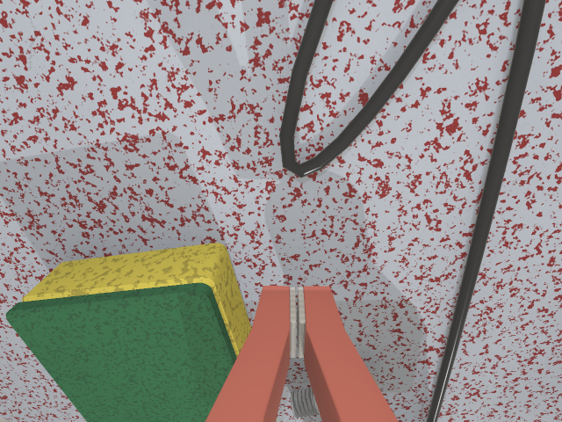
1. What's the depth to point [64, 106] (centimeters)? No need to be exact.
10 centimeters.
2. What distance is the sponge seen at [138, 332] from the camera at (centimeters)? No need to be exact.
11 centimeters.
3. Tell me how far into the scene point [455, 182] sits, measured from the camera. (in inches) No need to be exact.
4 inches.
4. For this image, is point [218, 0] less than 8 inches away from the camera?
Yes.
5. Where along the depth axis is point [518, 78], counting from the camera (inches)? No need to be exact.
3 inches.
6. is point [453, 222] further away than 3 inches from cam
Yes.
